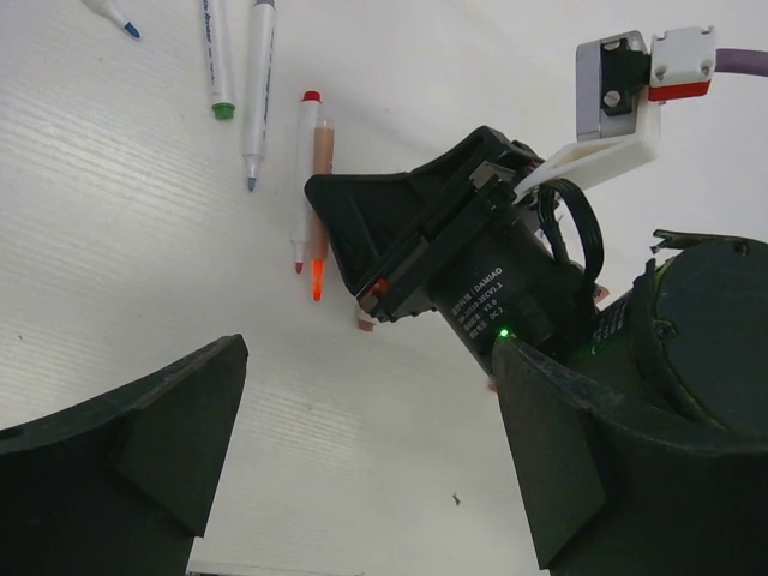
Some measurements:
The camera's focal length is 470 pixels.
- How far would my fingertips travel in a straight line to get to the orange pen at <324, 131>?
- about 0.192 m
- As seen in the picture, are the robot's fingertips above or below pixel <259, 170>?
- below
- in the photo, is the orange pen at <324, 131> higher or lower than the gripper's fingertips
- higher
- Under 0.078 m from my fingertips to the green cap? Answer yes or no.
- no
